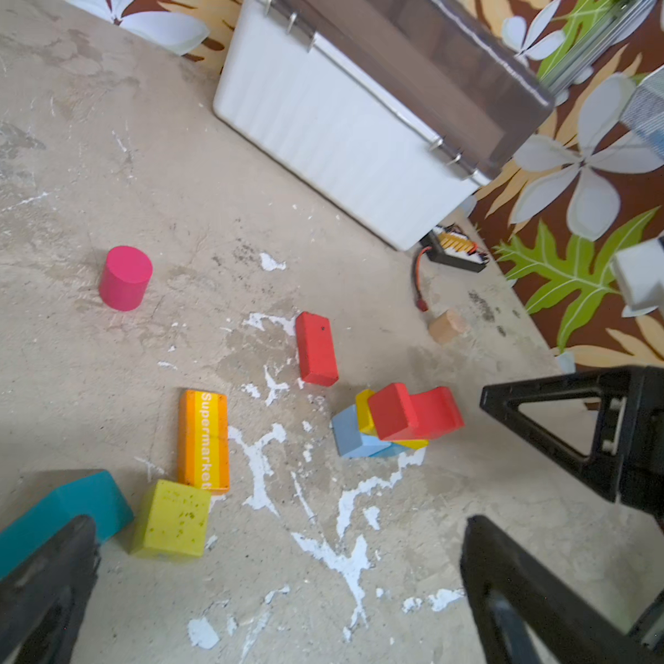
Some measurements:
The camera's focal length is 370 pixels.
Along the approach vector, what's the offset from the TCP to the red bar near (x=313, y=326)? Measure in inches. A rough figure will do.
9in
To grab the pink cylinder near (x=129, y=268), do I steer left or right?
left
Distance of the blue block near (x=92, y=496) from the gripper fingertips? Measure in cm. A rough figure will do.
13cm
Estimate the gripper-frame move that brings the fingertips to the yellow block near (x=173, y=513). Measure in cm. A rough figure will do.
5cm left, 7cm down, 7cm forward
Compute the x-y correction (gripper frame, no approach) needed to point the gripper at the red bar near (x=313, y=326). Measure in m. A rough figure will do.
0.03m right, 0.06m down
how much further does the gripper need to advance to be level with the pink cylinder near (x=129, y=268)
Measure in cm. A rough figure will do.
17cm
